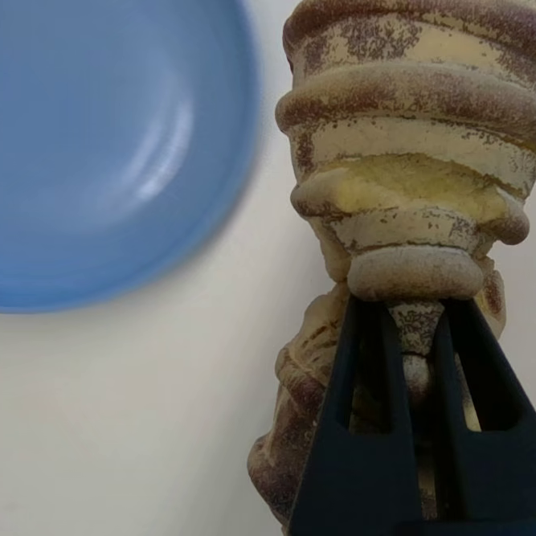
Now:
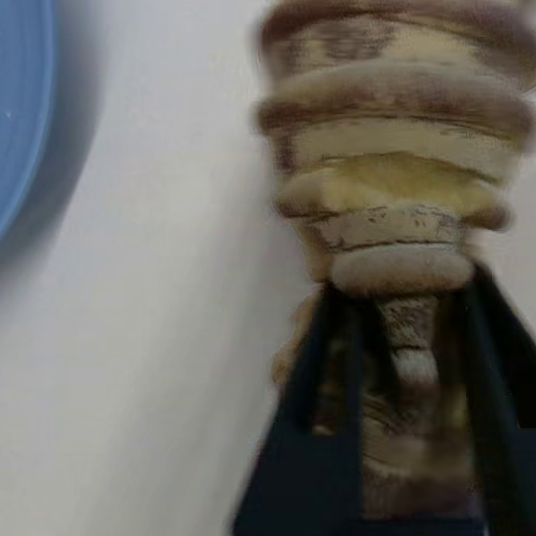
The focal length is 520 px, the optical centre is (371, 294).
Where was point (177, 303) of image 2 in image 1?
[293, 293]
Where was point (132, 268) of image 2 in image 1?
[266, 266]
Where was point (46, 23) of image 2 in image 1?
[251, 109]
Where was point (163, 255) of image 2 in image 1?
[288, 259]
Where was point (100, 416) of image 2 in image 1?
[229, 369]
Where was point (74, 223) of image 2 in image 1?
[235, 232]
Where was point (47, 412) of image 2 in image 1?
[195, 362]
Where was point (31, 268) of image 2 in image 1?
[203, 259]
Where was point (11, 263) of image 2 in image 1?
[192, 254]
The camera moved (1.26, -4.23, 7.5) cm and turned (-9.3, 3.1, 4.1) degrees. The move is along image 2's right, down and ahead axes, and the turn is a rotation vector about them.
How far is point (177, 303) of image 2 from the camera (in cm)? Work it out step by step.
In image 1: (293, 293)
Lens distortion: small
Without the rotation = (293, 293) rotated by (9.3, -3.1, -4.1) degrees = (260, 214)
Shift in y = 214 - 303 = -89 px
Pixels from centre = 214 - 294 = -80 px
Depth = (focal length * move down - pixels from centre * move ahead) / shift = (520 * (-4.23) - (-80) * 7.5) / (-89) = (-2199.6 - (-600)) / (-89) = -1599.6 / (-89) = 18.0 cm
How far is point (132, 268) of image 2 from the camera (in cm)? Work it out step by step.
In image 1: (266, 266)
Lens distortion: small
Without the rotation = (266, 266) rotated by (9.3, -3.1, -4.1) degrees = (229, 188)
Shift in x = 229 - 132 = 97 px
Pixels from centre = 229 - 371 = -142 px
Depth = (focal length * move right - pixels from centre * move ahead) / shift = (520 * 1.26 - (-142) * 7.5) / 97 = (655.2 - (-1065)) / 97 = 1720.2 / 97 = 17.7 cm
